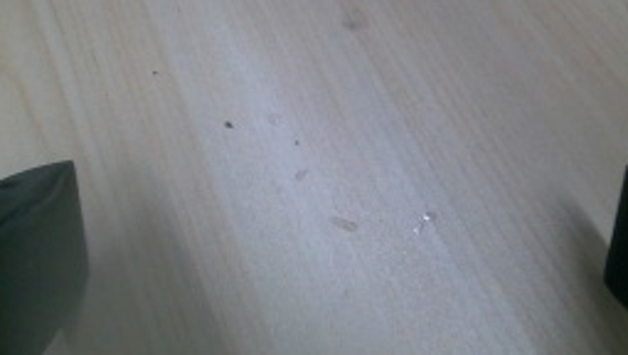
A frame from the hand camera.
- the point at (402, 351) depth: 9.2 centimetres
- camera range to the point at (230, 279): 9.6 centimetres
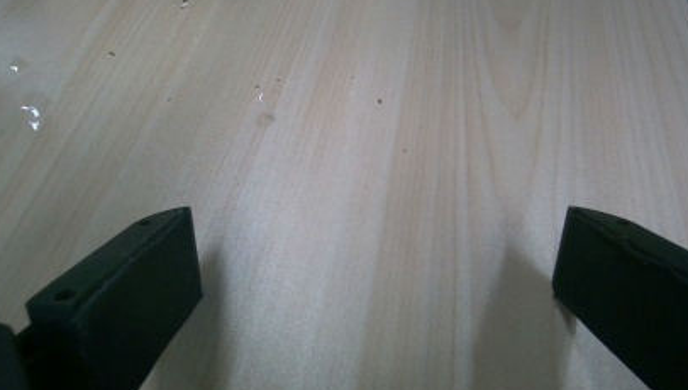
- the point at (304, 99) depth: 12.4 centimetres
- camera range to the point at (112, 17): 14.2 centimetres
